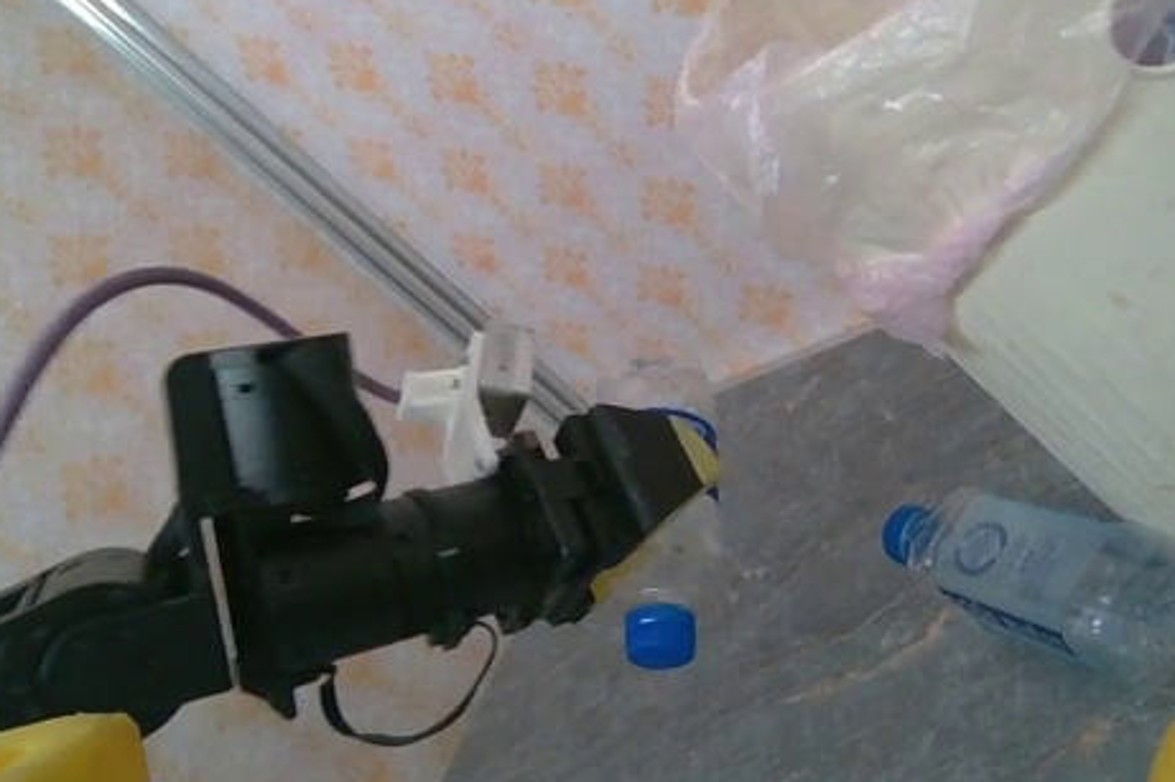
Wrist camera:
Query: Suppose the bottle @ x=1099, y=592 and the blue cap @ x=656, y=627 swapped spots. In the image, which side of the blue cap @ x=656, y=627 would the bottle @ x=1099, y=592 then be on: left or right?
A: right
B: left
Result: B
Query: If the photo were flipped vertically, which side would the bottle @ x=1099, y=592 be on, right or left?
A: right
B: left
Result: A
Query: If a lidar swept both from the same distance, which of the bottle @ x=1099, y=592 or the blue cap @ x=656, y=627 would it hit with fewer beams?
A: the blue cap
B: the bottle
Result: A
